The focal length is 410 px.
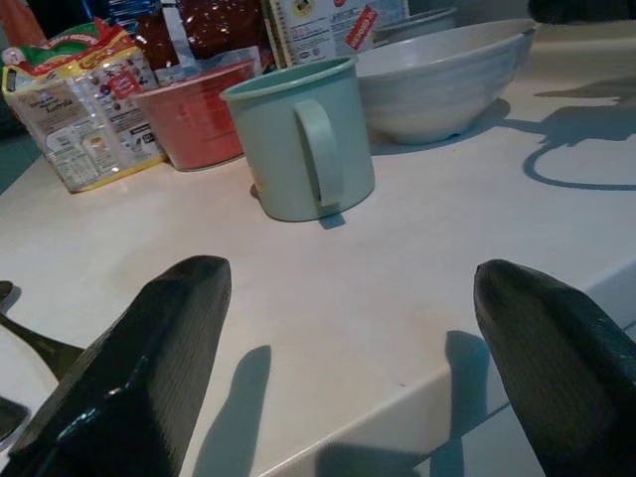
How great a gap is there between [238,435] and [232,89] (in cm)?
21.0

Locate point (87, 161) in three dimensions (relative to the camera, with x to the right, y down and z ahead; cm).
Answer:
(-26.2, -8.7, 45.2)

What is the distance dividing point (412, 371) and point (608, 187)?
15.1 centimetres

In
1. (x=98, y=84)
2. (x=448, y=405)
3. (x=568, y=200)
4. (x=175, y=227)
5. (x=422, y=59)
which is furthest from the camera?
(x=98, y=84)

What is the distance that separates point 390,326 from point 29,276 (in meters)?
0.264

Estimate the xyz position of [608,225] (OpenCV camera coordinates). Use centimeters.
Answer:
(12.6, -0.6, 17.5)

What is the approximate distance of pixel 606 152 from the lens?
233 mm

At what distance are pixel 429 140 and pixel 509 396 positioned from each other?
252 mm

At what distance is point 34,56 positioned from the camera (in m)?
0.480

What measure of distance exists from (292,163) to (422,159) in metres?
0.111

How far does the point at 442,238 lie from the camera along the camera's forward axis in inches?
7.76

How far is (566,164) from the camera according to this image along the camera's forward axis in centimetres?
23.2

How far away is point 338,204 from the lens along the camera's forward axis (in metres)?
0.242

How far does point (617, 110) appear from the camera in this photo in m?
0.279

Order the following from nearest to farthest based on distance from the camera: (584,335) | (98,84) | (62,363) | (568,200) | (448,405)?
(584,335)
(448,405)
(62,363)
(568,200)
(98,84)

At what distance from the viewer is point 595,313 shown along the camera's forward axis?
0.068 meters

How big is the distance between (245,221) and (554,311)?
0.223 metres

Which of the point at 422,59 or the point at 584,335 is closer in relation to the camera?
the point at 584,335

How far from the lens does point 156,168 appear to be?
47.4cm

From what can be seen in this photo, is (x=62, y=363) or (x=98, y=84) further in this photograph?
(x=98, y=84)

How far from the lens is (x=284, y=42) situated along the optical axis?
444 millimetres

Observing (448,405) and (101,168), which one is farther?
(101,168)

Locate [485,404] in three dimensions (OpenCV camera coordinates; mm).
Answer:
(58, 59, 143)
